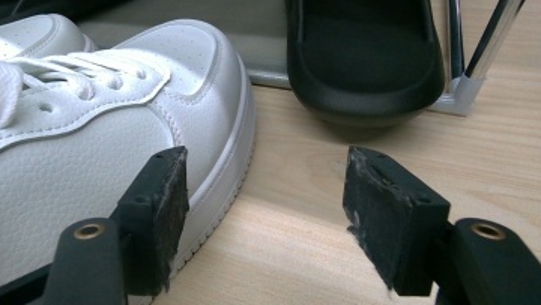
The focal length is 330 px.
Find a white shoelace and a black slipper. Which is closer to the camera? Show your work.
White shoelace: at (5, 84), depth ≈ 8.9 cm
Black slipper: at (365, 72), depth ≈ 18.4 cm
Compare the depths: 8.9 < 18.4
Closer to the camera: white shoelace
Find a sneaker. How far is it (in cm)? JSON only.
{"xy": [36, 152], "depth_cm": 9.2}
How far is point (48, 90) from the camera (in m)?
0.110
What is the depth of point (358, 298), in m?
0.136
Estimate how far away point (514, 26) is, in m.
0.266
